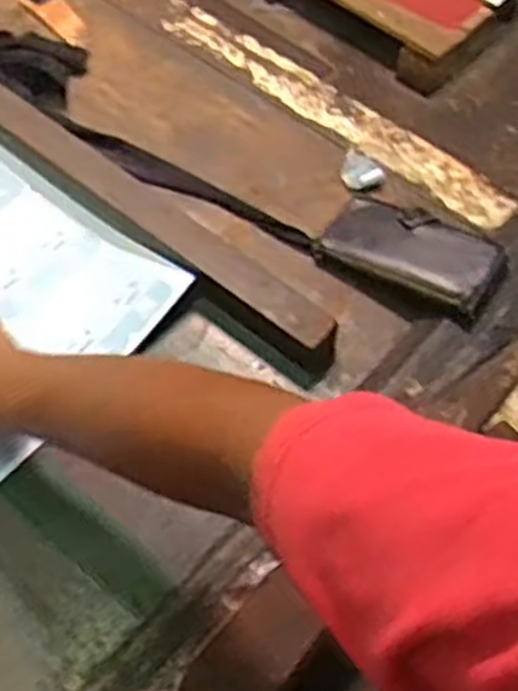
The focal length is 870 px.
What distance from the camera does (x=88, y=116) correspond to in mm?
882

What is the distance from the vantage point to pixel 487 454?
0.331 meters

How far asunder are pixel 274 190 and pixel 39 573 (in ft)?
1.295

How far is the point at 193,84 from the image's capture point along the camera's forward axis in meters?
0.891

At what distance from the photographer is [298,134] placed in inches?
33.45

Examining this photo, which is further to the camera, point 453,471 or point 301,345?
point 301,345

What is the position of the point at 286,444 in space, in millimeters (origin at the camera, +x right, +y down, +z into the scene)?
(13, 44, 393)

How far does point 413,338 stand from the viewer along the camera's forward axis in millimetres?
716

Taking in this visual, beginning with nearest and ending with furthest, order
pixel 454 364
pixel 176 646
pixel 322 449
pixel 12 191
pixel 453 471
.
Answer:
pixel 453 471 < pixel 322 449 < pixel 176 646 < pixel 454 364 < pixel 12 191

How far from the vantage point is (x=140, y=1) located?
967mm

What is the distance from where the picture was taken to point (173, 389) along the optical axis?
0.476 meters

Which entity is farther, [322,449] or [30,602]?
[30,602]

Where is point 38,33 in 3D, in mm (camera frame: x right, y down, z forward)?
(-231, -330, 917)

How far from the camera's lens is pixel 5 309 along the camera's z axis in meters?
0.737

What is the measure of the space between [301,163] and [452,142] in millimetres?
1260

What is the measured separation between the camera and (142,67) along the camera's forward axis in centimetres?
89.4

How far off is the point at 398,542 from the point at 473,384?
39.9cm

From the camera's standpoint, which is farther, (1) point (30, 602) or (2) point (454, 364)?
(2) point (454, 364)

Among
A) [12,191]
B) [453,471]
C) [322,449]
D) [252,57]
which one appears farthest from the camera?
[252,57]

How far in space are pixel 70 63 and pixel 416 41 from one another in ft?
4.041

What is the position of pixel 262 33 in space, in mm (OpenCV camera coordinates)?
(9, -806, 2198)

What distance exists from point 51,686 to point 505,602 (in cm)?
41.6

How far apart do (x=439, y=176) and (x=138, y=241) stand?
298 millimetres
